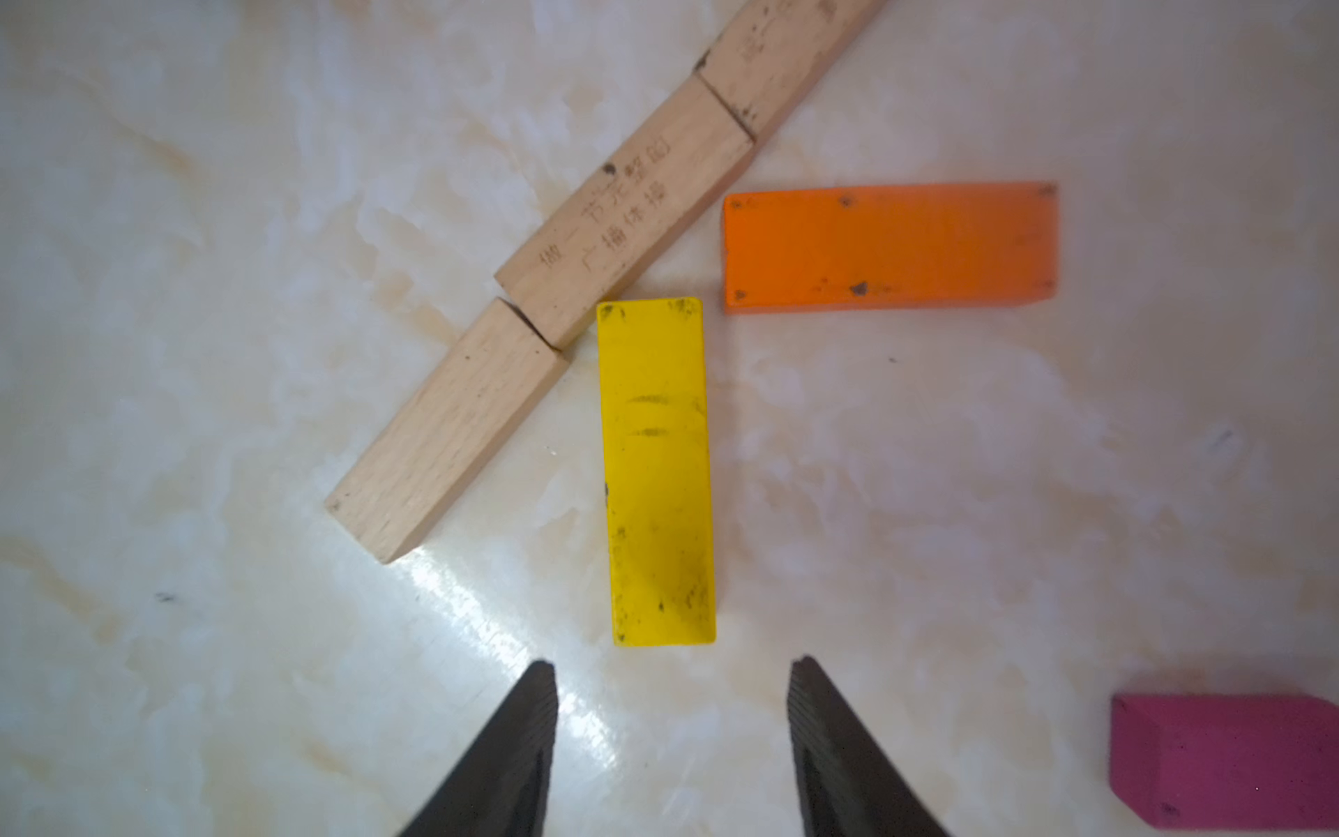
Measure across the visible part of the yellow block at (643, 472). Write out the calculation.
True size ≈ 2.9 cm
Opposite edges: (606, 474), (708, 470)
Apparent size = sqrt((708 - 606)^2 + (474 - 470)^2) = 102 px
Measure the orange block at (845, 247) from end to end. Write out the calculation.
True size ≈ 8.9 cm
Opposite edges: (724, 251), (1056, 242)
Apparent size = sqrt((1056 - 724)^2 + (251 - 242)^2) = 332 px
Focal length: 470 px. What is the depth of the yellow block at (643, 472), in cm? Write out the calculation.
Distance = focal length * true size / apparent size = 470 * 2.9 / 102 = 13.4 cm
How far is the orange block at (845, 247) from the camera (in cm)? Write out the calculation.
Distance = focal length * true size / apparent size = 470 * 8.9 / 332 = 12.6 cm
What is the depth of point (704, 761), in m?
0.149
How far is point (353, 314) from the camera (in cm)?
14.6
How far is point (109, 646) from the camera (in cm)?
15.3
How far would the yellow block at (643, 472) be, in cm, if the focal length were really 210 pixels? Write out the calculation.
Distance = focal length * true size / apparent size = 210 * 2.9 / 102 = 6.0 cm
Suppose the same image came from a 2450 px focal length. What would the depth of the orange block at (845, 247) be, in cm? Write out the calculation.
Distance = focal length * true size / apparent size = 2450 * 8.9 / 332 = 65.7 cm
